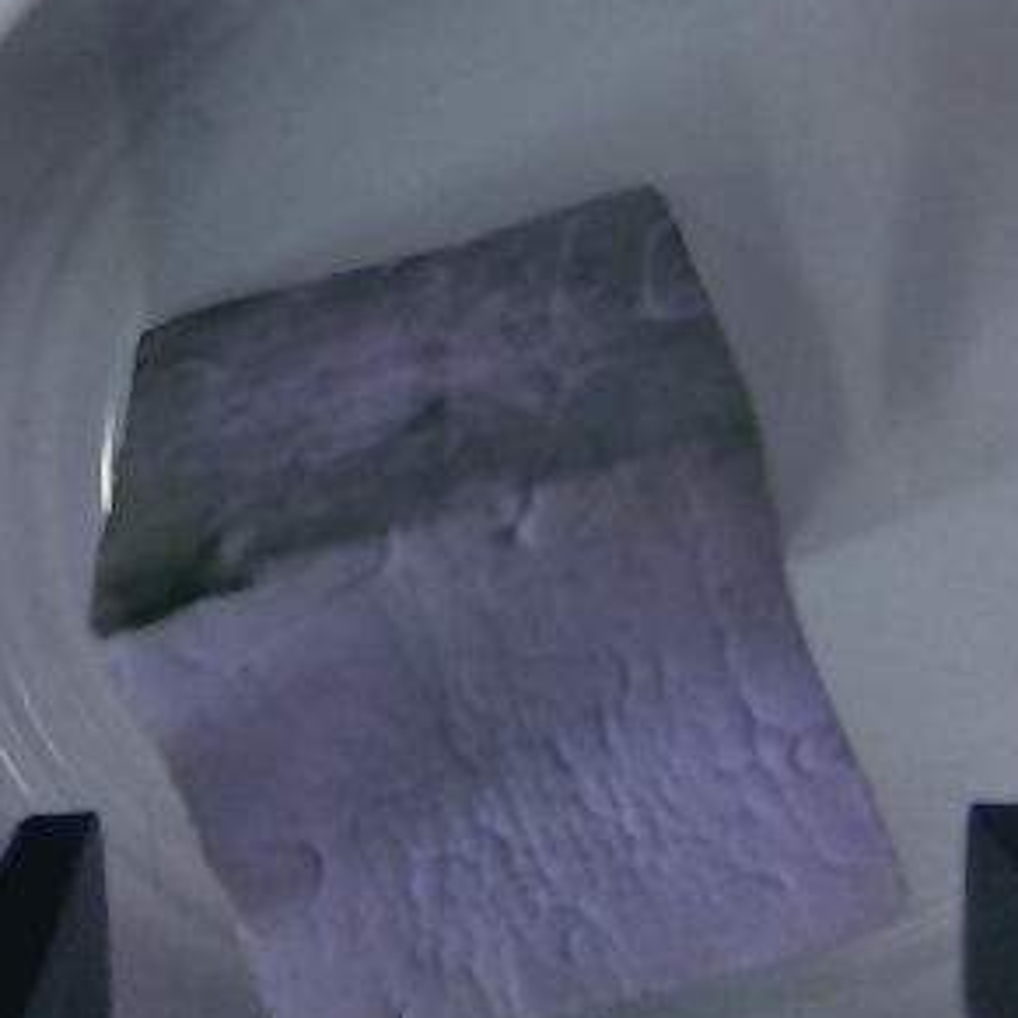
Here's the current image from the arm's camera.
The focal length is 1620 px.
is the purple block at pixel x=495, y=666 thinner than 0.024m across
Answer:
No.
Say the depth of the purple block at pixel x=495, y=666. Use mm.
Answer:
139mm.
